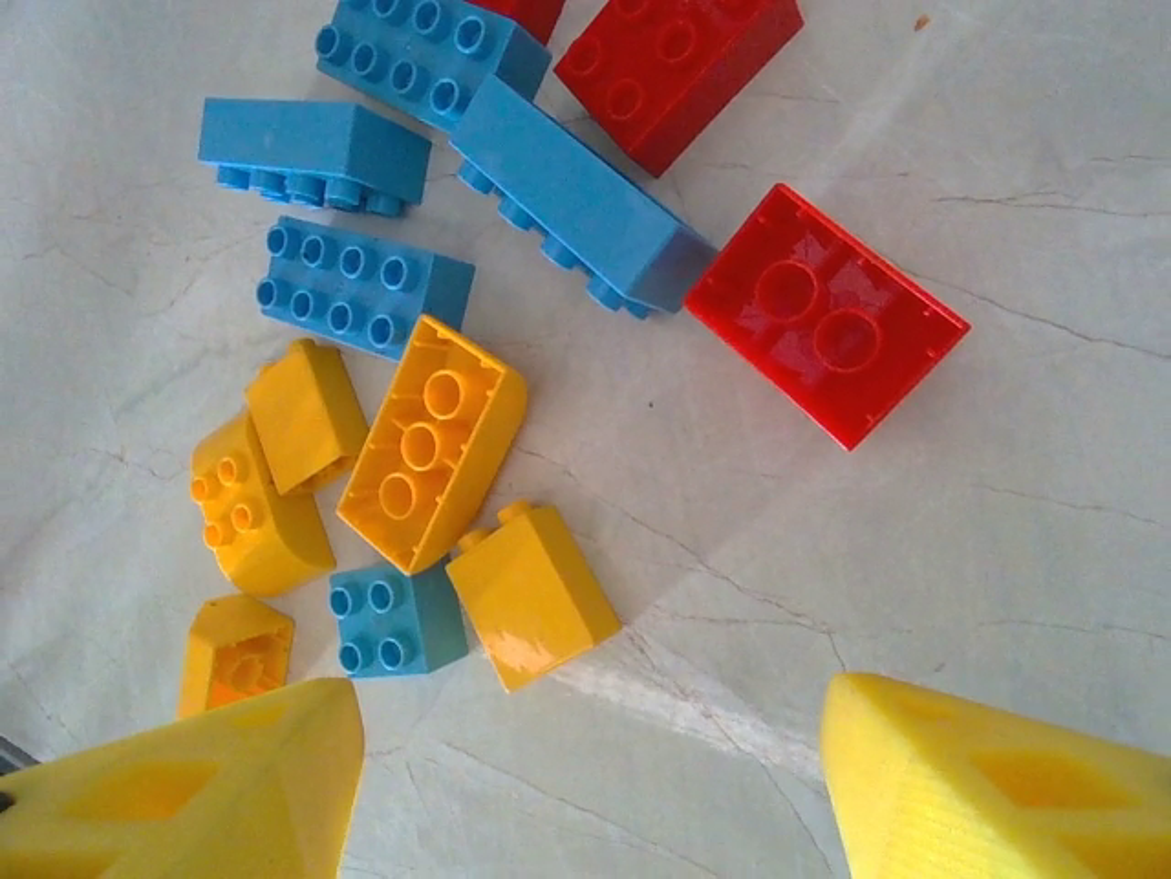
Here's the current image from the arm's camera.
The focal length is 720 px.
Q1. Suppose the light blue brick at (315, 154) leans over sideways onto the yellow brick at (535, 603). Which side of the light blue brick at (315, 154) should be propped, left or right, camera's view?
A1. right

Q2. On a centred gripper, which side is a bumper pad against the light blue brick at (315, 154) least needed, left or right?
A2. right

